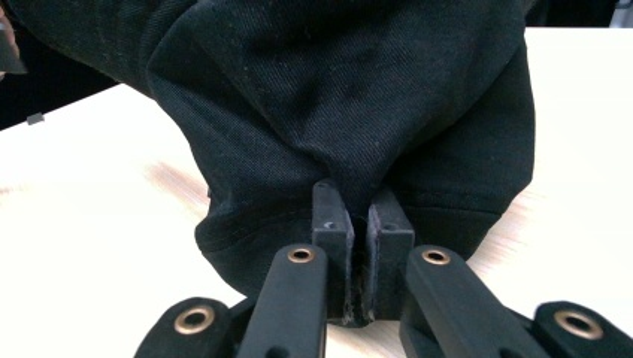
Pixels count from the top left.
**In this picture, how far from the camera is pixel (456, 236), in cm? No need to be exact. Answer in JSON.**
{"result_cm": 12}

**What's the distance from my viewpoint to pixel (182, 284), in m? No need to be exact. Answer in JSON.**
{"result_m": 0.19}

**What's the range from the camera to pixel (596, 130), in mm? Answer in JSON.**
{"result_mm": 222}

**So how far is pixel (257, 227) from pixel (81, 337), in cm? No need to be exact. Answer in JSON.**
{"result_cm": 14}

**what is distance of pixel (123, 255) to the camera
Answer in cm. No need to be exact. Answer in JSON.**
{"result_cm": 22}

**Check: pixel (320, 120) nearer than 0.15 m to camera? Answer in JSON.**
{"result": true}

